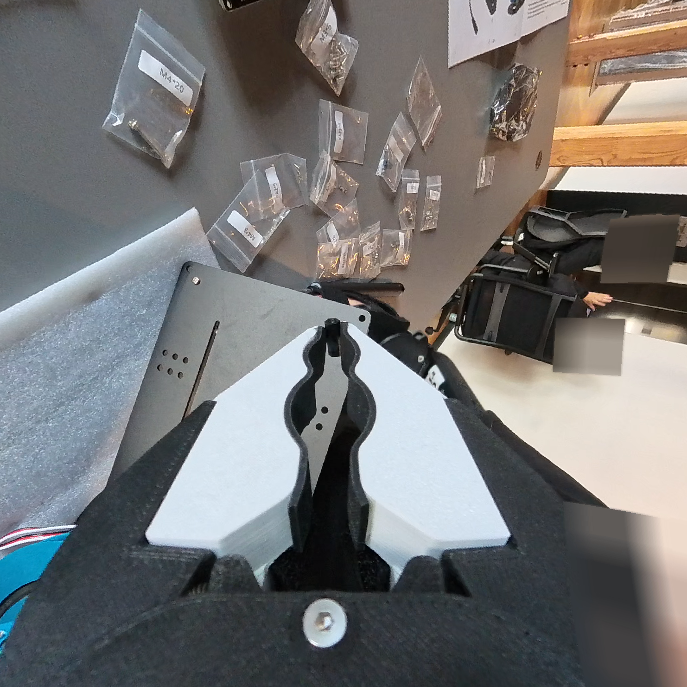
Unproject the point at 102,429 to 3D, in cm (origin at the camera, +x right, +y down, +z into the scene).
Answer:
(-15.2, 5.4, 23.0)

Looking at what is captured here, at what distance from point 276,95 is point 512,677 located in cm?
32.0

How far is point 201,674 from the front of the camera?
0.141 ft

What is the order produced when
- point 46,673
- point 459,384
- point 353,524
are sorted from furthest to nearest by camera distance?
point 459,384 > point 353,524 > point 46,673

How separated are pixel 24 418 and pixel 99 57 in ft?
0.616

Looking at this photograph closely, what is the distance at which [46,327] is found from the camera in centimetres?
19.4

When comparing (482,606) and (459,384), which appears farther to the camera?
(459,384)

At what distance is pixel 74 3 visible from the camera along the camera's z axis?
0.177 metres

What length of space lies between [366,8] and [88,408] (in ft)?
1.198

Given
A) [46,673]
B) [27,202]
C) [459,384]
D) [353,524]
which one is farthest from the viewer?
[459,384]

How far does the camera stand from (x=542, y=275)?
8.739 ft

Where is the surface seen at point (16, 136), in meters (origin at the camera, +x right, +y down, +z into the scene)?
(-0.149, -0.093, 0.172)

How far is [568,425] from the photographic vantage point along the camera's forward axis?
2365 mm

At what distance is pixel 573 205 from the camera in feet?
15.600

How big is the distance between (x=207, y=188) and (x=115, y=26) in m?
0.084

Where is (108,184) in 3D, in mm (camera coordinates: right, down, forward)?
(-127, -85, 204)

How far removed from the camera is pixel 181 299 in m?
0.242

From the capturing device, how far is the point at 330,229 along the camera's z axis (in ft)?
1.139

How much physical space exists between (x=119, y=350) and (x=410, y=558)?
0.223m

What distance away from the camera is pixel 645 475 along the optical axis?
2.022 meters

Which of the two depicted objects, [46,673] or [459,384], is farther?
[459,384]

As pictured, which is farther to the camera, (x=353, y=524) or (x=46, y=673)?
(x=353, y=524)

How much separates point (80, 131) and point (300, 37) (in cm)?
16.5
